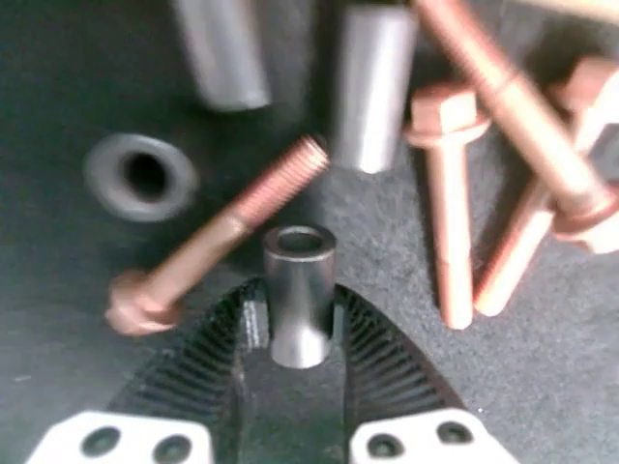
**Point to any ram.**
Not in view.

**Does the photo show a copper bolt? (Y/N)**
Y.

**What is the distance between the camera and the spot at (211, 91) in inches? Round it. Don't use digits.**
Four inches.

